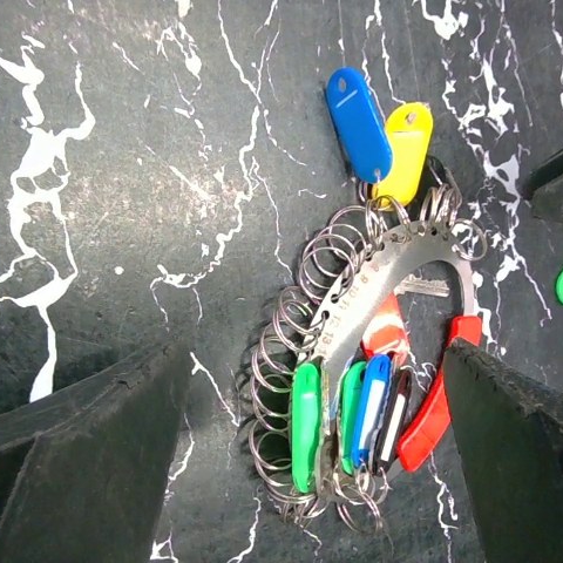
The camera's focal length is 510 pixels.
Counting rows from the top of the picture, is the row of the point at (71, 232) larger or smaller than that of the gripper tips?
Smaller

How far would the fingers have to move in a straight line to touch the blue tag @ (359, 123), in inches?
4.0 inches

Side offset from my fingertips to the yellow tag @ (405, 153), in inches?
1.5 inches to the right

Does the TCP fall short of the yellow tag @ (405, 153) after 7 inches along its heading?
No

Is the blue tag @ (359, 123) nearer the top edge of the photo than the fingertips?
Yes

